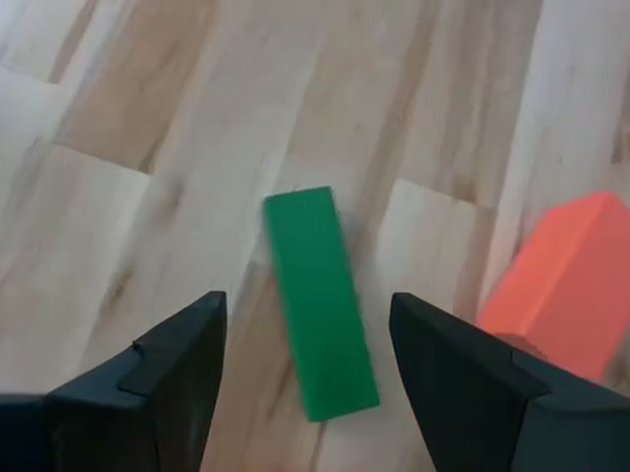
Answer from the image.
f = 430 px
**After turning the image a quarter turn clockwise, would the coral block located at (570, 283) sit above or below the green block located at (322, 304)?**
Below.

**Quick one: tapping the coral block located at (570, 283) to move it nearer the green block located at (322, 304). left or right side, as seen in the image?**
Right.

